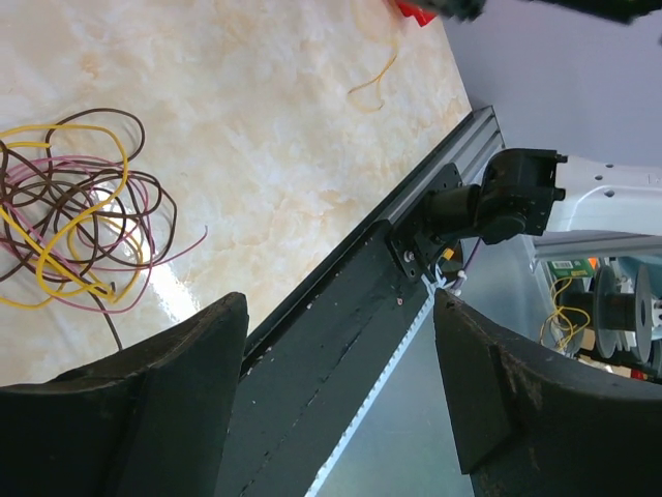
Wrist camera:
What's the camera depth reading for the point at <361, 254>, in cm?
Answer: 41.2 centimeters
Work out how far the point at <426, 300> is from the camera's viewpoint. Answer in cm.
Answer: 48.5 centimeters
The point at <414, 157> is how far from the camera, in cm?
Answer: 50.7 centimeters
If I'm looking through this camera, how far away is the point at <80, 162>, in cm?
Answer: 23.6 centimeters
Does the point at <353, 339> appear closer to the camera than the point at <524, 239> in this picture?
Answer: yes
